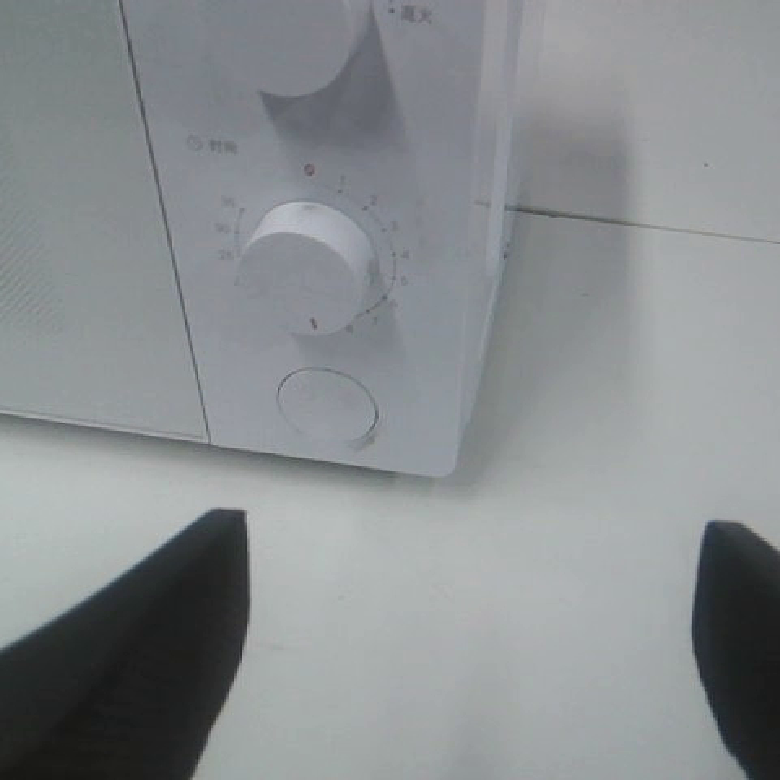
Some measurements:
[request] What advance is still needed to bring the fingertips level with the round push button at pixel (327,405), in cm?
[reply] About 16.6 cm
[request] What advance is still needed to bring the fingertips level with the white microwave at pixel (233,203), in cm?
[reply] About 14.7 cm
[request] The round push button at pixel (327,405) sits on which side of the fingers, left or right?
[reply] Left
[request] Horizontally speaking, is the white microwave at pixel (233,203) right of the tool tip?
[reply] Nope
